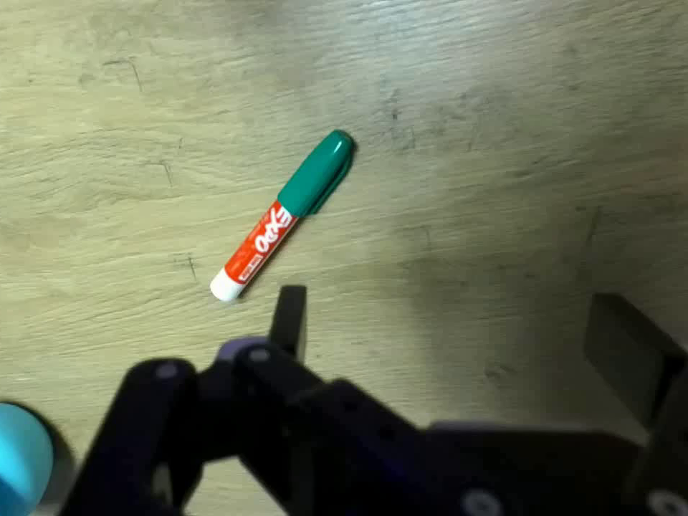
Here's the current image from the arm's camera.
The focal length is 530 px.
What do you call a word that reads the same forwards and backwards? It is called a palindrome.
The point at (95, 223) — depth? A rough figure will do. Spell it out. Three hundred forty-seven millimetres
Judging from the image, how far is the marker near (281, 214) from the table near (54, 323)? A rough figure will do. Spell it out. Two hundred twelve millimetres
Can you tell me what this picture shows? A green-capped Expo marker lies on a wood-grain surface, with a dark gripper in the foreground and part of a rounded blue object at the lower left.
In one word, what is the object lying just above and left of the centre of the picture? Marker
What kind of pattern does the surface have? It has a light wood-grain pattern with some small dark scratches.
